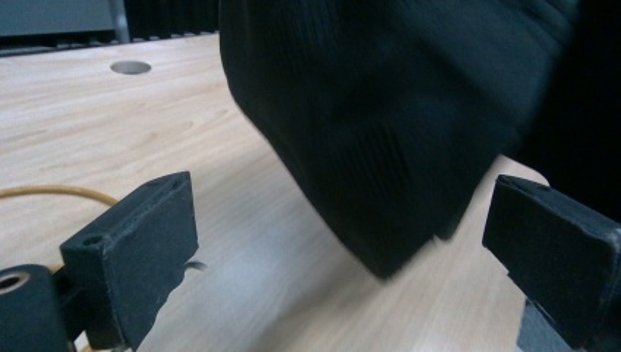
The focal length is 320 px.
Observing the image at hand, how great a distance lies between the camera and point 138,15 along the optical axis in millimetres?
2028

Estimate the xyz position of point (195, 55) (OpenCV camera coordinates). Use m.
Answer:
(-0.188, -0.198, 0.516)

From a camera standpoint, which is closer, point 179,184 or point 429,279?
point 179,184

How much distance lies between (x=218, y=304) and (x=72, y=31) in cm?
178.5

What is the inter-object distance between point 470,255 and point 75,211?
312mm

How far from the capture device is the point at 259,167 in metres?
0.311

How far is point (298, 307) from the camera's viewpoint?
0.204 meters

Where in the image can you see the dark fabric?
[380, 132]

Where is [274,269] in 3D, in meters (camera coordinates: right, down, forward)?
(-0.025, 0.065, 0.223)

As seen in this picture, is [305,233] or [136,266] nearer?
[136,266]

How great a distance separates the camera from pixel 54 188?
0.242 meters

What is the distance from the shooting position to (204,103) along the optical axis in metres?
0.393

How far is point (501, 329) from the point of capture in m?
0.216

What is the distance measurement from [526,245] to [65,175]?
0.312 meters

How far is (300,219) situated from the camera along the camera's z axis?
0.873 ft

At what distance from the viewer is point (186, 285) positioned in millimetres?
202

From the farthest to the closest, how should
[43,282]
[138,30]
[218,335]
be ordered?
[138,30], [218,335], [43,282]

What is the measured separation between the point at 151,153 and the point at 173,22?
2344 mm
